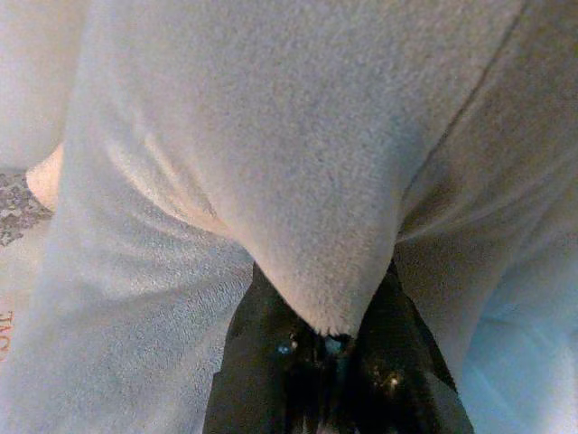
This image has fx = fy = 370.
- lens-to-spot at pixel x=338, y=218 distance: 2 inches
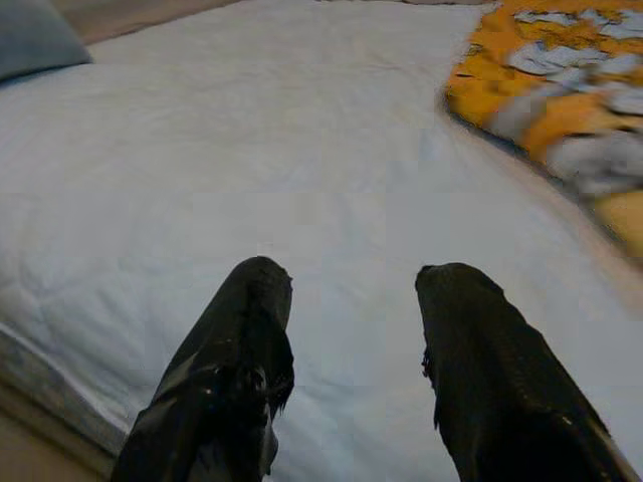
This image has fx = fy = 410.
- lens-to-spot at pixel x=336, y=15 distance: 41 inches
